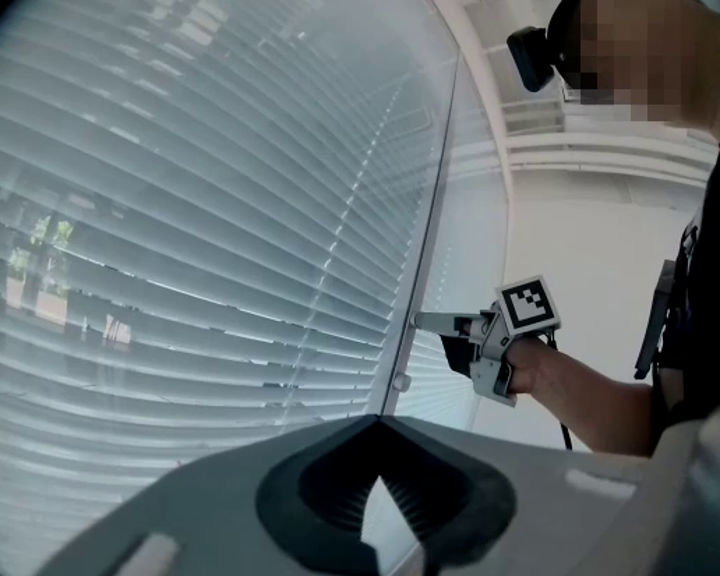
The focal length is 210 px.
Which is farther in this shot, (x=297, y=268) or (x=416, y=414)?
(x=416, y=414)

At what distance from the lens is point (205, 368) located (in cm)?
16.3

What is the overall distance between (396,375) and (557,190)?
230.5 cm

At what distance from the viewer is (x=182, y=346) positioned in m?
0.149

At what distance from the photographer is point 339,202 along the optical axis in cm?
27.2

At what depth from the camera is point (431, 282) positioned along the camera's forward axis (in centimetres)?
47.9

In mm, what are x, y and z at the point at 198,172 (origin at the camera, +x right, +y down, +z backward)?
(-141, -103, -151)

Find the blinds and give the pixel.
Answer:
(179,230)

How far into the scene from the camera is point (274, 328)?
0.709ft

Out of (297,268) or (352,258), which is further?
(352,258)

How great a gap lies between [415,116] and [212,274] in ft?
1.644

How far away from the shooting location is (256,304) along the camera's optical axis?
201mm

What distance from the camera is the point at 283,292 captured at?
22.4 centimetres

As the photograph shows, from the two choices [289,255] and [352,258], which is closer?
[289,255]

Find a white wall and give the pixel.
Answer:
(583, 246)

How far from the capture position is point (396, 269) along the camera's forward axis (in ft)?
1.197

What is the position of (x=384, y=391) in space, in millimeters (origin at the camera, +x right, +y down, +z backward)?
(41, 177, -333)

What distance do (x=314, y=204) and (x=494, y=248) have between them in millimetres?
1126
